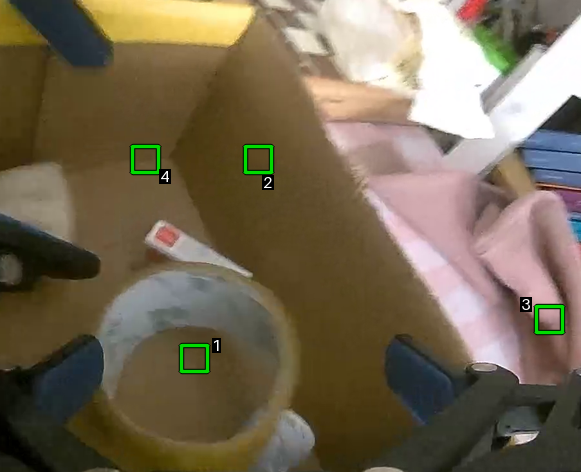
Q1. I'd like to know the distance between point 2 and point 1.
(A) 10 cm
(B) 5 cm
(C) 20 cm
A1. (A)

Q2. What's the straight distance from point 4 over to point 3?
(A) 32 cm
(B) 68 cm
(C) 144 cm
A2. (A)

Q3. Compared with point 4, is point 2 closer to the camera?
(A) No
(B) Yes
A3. (B)

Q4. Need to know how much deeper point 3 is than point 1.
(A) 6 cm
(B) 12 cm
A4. (B)

